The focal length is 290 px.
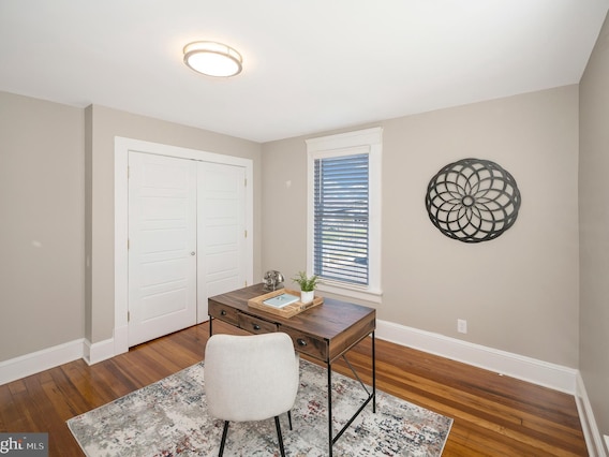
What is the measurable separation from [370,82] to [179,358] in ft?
10.1

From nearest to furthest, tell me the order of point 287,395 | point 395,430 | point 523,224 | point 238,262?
point 287,395 < point 395,430 < point 523,224 < point 238,262

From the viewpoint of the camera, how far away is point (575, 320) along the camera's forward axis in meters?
2.18

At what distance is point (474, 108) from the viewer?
2592 mm

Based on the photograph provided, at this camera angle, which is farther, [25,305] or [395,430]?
[25,305]

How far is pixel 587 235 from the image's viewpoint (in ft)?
6.28

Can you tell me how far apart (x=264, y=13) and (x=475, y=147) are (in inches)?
83.1

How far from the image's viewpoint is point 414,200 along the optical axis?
2.96m

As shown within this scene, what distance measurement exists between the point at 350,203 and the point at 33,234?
310cm

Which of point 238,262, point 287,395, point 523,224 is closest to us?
point 287,395

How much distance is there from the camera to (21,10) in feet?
5.07

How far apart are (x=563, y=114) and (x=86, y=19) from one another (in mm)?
3250

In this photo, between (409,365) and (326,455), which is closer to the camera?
(326,455)

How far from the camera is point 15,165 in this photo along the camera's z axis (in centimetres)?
265

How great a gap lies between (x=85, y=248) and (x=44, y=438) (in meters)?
1.67

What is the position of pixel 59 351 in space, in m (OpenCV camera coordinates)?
(-2.31, 1.16, 2.87)

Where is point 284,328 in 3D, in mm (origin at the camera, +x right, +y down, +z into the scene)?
(-121, 636, 1854)

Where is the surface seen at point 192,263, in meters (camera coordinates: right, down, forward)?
(-1.38, 0.43, 3.68)

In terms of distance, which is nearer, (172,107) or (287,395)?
(287,395)

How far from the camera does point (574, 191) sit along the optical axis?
2166mm

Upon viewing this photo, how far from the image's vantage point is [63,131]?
289 centimetres

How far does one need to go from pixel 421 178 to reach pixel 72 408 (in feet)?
11.5

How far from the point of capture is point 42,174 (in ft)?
9.12
